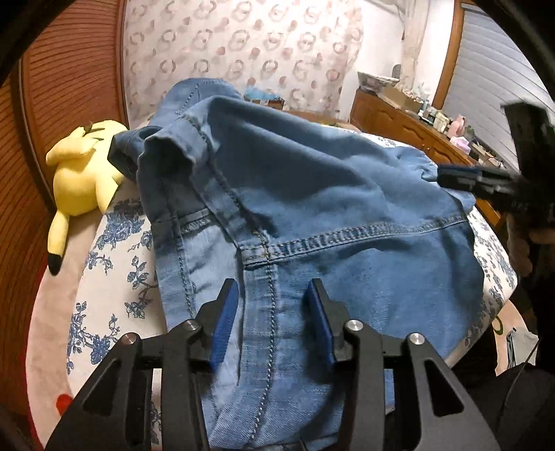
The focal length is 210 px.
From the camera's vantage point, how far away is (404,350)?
60mm

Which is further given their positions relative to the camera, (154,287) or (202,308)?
(154,287)

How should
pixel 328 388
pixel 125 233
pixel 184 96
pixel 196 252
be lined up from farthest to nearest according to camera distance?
pixel 184 96 > pixel 125 233 > pixel 196 252 > pixel 328 388

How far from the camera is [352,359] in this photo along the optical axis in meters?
0.06

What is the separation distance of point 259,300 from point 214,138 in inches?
4.03

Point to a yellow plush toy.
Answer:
(83, 173)

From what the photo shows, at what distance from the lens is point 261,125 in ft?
0.43

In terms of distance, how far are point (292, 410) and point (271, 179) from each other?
0.13 metres

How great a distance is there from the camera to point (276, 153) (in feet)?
0.42

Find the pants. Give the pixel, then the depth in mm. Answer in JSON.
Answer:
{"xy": [312, 194], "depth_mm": 135}

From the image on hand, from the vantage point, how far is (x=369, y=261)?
0.393ft

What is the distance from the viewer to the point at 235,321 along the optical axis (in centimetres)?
10.7

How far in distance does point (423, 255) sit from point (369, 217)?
0.05 m

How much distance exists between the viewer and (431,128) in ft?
3.87

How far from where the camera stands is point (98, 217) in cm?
40.3

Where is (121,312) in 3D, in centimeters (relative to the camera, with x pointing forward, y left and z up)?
(11.3, 10.5, -5.6)

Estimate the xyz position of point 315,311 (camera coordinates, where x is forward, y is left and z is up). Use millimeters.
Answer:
(95, -20, -38)

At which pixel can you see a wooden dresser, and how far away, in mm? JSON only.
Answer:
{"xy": [398, 117], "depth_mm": 1365}

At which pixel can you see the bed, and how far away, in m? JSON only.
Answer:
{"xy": [103, 277], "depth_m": 0.125}

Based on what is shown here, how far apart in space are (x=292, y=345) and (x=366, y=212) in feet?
0.31

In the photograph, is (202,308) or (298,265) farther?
(298,265)
